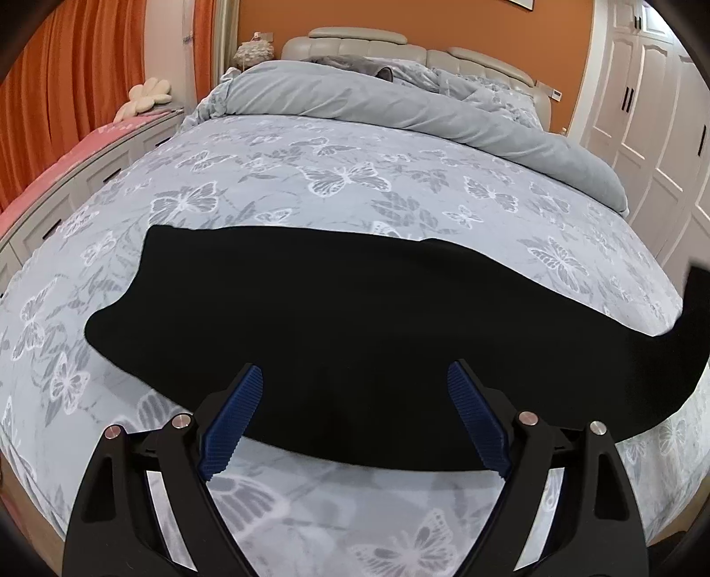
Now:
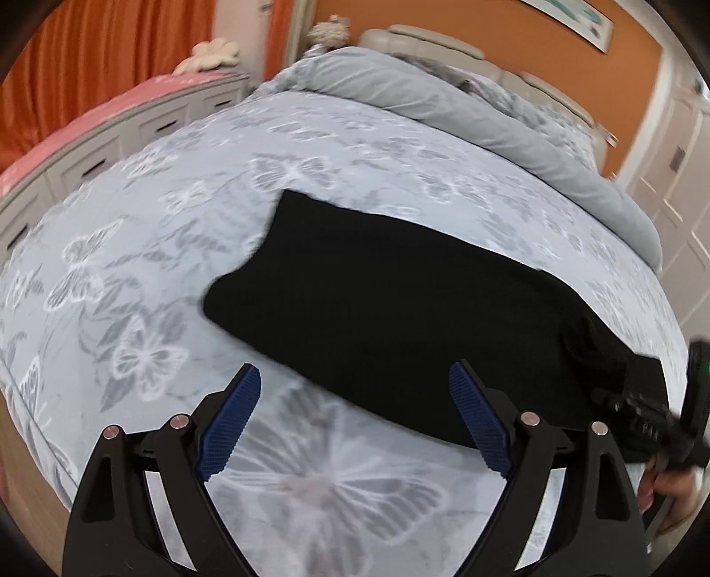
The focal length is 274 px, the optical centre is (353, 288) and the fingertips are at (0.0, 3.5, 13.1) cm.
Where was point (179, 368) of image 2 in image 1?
[85, 387]
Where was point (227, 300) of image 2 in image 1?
[106, 331]
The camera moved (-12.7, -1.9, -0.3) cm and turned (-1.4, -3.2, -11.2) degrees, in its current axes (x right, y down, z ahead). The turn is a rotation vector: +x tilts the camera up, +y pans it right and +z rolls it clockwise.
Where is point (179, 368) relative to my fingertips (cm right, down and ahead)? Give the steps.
Match in image 1: (85, 387)
Lens distortion: too large to triangulate
Depth ≈ 16.4 cm
Right of the camera ≈ -12.7 cm
Down from the camera ≈ 5.9 cm
Offset = (right, down, depth) − fingertips = (-12.7, 5.9, 16.4) − (0.0, 3.5, 13.1) = (-12.7, 2.4, 3.3) cm
Between the fingers? no
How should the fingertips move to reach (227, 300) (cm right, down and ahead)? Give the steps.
Match in image 1: (106, 331)
Lens distortion: too large to triangulate
Depth ≈ 19.9 cm
Right of the camera ≈ -9.9 cm
Down from the camera ≈ 1.0 cm
Offset = (right, down, depth) − fingertips = (-9.9, 1.0, 19.9) − (0.0, 3.5, 13.1) = (-9.9, -2.5, 6.8) cm
Between the fingers? no
